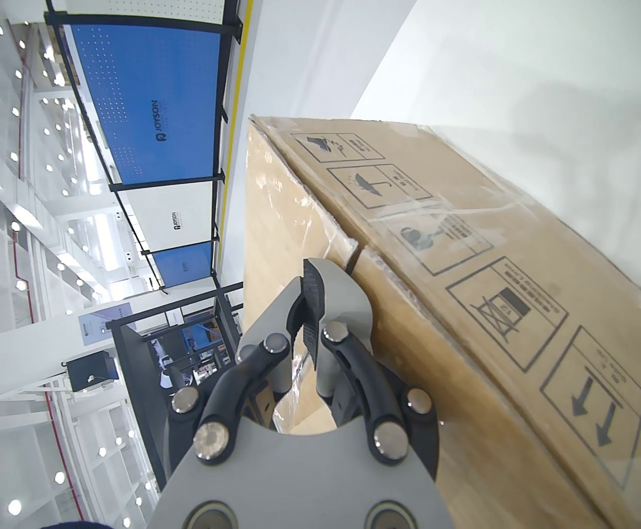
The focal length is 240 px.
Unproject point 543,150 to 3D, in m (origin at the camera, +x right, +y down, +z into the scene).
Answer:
(0.158, -0.080, 0.151)

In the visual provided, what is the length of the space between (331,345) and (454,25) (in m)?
0.255

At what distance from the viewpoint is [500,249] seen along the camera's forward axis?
112 mm

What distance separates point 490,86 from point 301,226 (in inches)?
7.18

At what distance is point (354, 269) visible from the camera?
0.337 ft

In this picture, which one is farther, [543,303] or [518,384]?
[543,303]

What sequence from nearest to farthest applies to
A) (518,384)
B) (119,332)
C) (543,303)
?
(518,384) → (543,303) → (119,332)

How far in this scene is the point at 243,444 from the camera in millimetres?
56

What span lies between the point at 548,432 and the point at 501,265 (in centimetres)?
6.5

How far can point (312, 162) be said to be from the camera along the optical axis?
0.401ft

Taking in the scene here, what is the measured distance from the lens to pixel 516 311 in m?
0.090

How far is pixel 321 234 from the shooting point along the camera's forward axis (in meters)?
0.115

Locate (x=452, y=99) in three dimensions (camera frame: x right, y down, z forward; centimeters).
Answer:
(11.7, -13.8, 18.8)

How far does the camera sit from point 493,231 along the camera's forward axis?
0.120 metres

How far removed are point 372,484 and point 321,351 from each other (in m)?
0.039

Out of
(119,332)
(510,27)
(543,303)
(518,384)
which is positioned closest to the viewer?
(518,384)

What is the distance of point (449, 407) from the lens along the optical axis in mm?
83

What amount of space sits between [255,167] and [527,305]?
0.157m

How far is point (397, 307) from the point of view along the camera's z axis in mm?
90

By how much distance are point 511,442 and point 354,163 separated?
0.132 m

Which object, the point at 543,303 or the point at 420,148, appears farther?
the point at 420,148

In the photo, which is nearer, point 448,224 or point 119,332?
point 448,224

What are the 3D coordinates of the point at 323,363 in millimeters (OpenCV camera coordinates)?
(4, 35, 85)
